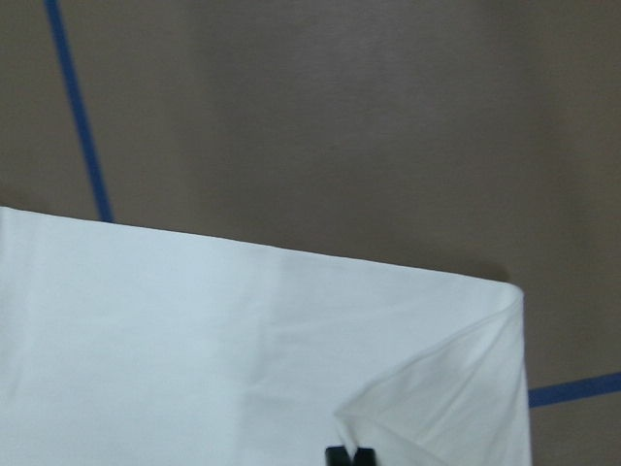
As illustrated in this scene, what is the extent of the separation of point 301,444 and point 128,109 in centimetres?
23.7

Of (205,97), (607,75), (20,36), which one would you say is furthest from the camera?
(20,36)

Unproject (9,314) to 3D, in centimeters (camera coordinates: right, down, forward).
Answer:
(-21.0, 5.7, 31.0)

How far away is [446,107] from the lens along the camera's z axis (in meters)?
0.254

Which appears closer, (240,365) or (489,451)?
(489,451)

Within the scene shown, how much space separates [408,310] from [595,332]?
99mm

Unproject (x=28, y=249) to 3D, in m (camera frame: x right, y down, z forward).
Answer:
(-0.194, 0.012, 0.306)

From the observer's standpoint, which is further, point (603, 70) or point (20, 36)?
point (20, 36)

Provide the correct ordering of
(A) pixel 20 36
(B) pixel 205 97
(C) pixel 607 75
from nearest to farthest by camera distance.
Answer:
(C) pixel 607 75 → (B) pixel 205 97 → (A) pixel 20 36

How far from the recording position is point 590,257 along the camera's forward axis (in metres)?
0.242

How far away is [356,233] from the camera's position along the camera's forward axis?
0.869 ft

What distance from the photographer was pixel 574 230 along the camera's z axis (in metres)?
0.243

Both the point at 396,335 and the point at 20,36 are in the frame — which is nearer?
the point at 396,335

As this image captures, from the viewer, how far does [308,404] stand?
0.891ft

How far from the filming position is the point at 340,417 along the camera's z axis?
248 millimetres

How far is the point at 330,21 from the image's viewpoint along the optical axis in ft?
0.872

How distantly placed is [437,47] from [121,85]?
0.199m

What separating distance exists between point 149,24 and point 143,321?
7.53 inches

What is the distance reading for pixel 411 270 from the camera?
0.259 m

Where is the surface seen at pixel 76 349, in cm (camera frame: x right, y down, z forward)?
(-15.8, 8.0, 30.1)

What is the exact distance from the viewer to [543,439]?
247 mm

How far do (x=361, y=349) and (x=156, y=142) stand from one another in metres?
0.182

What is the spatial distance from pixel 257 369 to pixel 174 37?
0.707 feet
